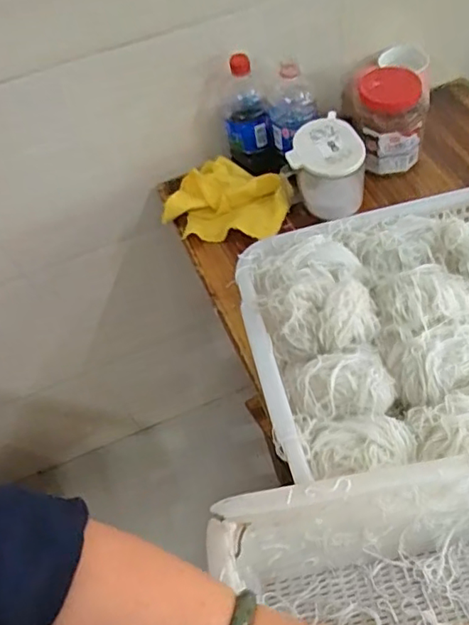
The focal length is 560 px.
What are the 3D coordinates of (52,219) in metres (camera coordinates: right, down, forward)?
(-0.284, -0.140, 0.970)

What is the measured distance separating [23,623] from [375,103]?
0.745m

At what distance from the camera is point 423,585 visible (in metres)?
0.504

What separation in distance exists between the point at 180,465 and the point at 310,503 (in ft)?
3.577

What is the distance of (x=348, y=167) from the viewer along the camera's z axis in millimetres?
794

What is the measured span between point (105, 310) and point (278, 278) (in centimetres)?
60.2

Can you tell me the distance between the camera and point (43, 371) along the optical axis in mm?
1229

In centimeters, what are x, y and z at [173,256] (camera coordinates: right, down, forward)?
(-10.8, -9.8, 108.4)

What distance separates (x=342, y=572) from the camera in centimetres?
53.0

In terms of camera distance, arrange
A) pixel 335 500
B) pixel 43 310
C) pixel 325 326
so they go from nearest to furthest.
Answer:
1. pixel 335 500
2. pixel 325 326
3. pixel 43 310

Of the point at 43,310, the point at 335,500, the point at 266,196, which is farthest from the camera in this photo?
the point at 43,310

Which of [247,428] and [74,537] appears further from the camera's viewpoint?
[247,428]

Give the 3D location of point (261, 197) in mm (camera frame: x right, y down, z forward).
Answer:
(43, -164, 856)

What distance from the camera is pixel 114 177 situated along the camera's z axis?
946 mm

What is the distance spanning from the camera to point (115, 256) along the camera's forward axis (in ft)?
3.506

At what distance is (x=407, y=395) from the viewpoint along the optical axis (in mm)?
537

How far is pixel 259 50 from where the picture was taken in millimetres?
889

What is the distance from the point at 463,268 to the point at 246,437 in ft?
3.096

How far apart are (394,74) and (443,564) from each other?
2.086ft

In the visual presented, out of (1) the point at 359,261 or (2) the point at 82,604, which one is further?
(1) the point at 359,261

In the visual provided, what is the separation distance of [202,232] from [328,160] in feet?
0.688

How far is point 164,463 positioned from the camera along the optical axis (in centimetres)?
146.5

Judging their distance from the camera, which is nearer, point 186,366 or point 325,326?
point 325,326
